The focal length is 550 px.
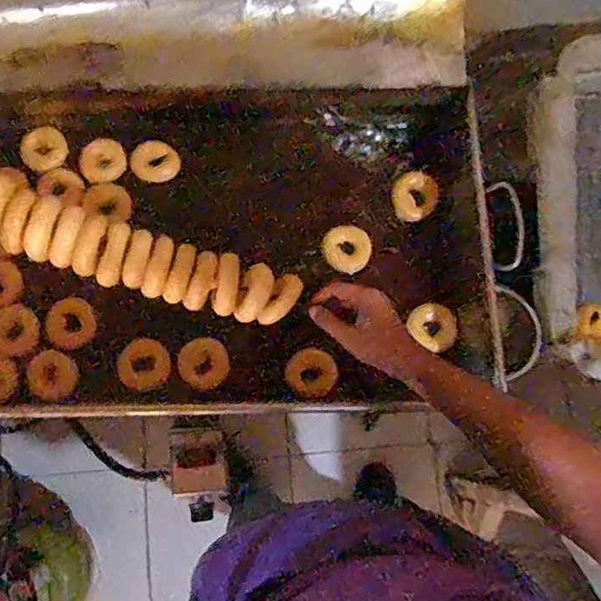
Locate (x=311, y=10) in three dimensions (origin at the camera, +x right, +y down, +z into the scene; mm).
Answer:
(13, -424, 815)

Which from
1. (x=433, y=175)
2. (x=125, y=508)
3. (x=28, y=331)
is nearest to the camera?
(x=28, y=331)

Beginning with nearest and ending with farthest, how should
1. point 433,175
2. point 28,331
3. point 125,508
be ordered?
point 28,331 < point 433,175 < point 125,508

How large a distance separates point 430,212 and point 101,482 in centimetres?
115.0

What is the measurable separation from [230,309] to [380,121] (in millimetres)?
409

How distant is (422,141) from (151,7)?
450 millimetres

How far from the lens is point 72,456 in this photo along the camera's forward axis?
1.468m

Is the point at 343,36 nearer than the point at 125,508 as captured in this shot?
Yes

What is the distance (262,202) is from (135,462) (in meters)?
0.508

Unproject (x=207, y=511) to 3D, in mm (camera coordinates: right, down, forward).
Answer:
(-155, 350, 904)

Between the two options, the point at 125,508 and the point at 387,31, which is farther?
the point at 125,508

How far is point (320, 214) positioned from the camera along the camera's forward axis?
95.2 cm

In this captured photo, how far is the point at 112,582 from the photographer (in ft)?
4.653

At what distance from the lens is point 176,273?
2.198 ft

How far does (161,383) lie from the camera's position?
85.0 centimetres

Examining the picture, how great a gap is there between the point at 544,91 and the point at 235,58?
1.509ft

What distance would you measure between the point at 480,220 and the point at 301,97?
1.093 feet

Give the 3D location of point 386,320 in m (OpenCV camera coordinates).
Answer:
(0.101, 0.024, 0.686)

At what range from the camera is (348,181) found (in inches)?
36.50

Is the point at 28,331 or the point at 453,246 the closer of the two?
the point at 28,331

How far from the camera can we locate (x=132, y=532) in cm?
147.5

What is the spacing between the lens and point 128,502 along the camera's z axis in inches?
58.78

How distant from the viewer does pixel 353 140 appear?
90.7 centimetres
